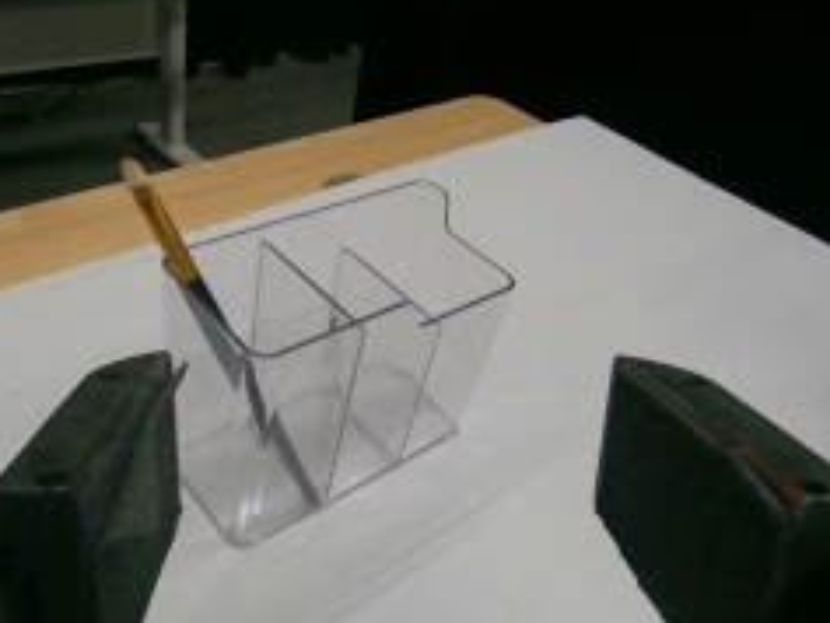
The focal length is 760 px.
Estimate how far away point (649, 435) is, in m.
0.090
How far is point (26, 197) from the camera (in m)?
1.697
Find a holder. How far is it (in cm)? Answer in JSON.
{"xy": [334, 358], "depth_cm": 24.7}
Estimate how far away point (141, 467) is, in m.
0.085
